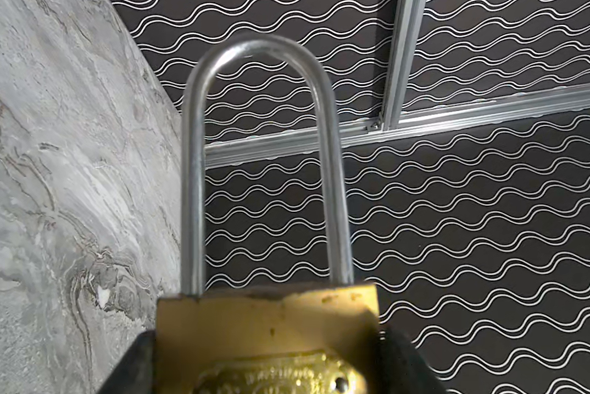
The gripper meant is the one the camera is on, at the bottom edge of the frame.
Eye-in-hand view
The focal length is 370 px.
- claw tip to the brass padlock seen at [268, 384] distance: 0.3 inches
